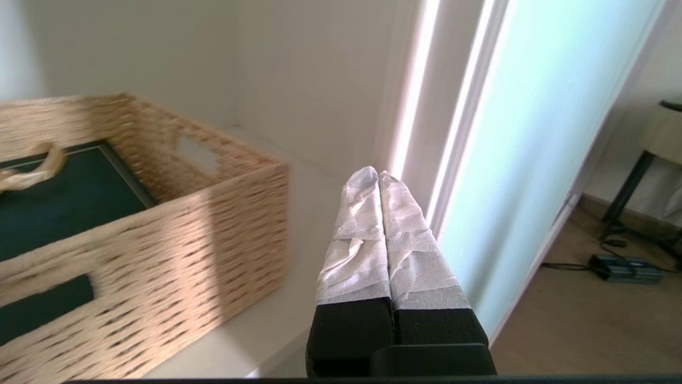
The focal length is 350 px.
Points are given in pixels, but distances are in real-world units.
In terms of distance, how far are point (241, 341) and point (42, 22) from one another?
0.508 metres

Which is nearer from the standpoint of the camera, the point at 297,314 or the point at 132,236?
the point at 132,236

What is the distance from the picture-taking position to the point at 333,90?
578 millimetres

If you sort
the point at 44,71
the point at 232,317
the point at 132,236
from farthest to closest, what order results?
the point at 44,71 > the point at 232,317 > the point at 132,236

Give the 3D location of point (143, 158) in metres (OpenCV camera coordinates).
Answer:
(-0.264, -0.052, 0.462)

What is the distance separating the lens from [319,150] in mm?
641

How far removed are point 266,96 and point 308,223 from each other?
330 millimetres

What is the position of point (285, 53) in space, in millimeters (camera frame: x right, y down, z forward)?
(-101, -260, 627)

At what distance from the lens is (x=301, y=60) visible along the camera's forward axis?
0.611m

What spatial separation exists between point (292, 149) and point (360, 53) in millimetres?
244

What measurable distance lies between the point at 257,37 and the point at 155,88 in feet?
0.687

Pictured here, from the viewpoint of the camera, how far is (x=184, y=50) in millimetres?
611

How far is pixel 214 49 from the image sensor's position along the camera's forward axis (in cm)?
65.0

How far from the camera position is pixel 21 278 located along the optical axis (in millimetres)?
180

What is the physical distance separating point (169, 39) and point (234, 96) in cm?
16.3

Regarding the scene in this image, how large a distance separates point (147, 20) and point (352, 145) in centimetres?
38.5

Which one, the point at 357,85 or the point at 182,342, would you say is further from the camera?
the point at 357,85

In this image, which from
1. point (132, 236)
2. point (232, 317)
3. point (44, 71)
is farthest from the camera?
point (44, 71)

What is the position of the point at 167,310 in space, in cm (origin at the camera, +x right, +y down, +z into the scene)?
(-12.9, 8.3, 25.6)

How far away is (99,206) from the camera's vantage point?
376 millimetres

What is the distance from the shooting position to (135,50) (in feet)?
1.825

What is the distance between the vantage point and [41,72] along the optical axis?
0.486 metres
